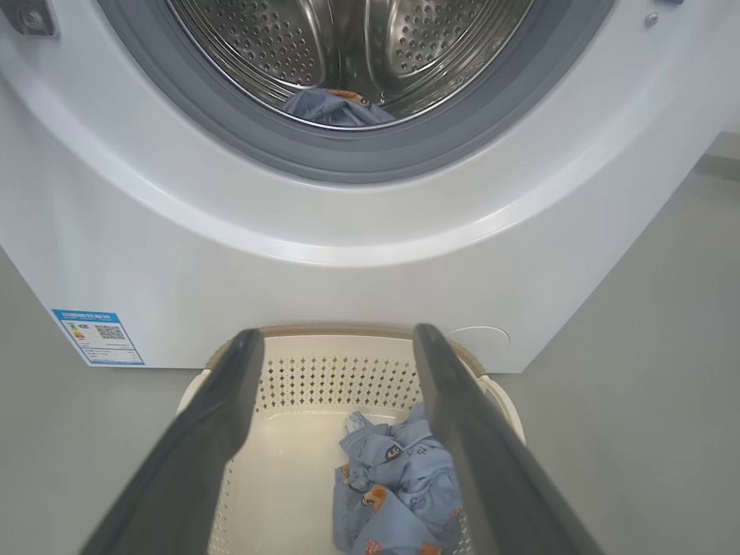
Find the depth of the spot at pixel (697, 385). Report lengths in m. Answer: Looks like 0.56 metres.
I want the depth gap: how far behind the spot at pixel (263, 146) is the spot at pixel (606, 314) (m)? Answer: It's 0.37 metres deeper.
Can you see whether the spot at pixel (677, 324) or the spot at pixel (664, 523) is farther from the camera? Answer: the spot at pixel (677, 324)
